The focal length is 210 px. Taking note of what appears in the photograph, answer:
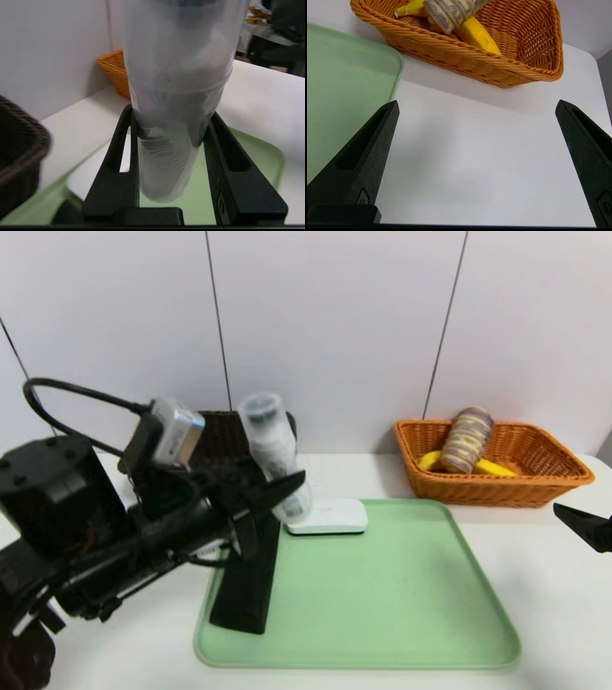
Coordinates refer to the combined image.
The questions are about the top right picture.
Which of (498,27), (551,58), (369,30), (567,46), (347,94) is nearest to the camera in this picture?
(347,94)

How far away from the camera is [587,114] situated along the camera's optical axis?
393 millimetres

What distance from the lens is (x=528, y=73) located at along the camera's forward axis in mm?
272

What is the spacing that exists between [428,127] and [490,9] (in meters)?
0.252

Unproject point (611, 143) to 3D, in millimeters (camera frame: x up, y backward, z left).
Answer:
(-12, -83, -62)

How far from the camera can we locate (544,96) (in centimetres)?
38.0

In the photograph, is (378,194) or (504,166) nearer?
(378,194)

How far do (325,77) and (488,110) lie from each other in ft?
0.788

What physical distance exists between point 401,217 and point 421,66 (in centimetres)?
22.1

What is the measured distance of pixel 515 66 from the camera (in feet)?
0.877

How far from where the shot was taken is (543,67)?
0.315 meters

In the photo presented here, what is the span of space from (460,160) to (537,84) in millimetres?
216

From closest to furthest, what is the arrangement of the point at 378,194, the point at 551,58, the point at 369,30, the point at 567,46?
the point at 378,194 < the point at 551,58 < the point at 369,30 < the point at 567,46

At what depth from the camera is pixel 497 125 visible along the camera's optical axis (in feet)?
1.063

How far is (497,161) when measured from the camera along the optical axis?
298mm

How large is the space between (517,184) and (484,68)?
6.77 inches

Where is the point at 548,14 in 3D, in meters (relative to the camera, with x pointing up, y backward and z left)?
(0.174, -0.358, -0.155)

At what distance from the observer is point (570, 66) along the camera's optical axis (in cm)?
44.1

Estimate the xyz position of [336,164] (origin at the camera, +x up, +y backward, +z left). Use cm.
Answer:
(-1.8, -7.2, 4.3)

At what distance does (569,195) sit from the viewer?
30.6 cm

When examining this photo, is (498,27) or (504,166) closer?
(504,166)

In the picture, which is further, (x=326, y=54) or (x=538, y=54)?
(x=538, y=54)

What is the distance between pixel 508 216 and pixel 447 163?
10.7 cm
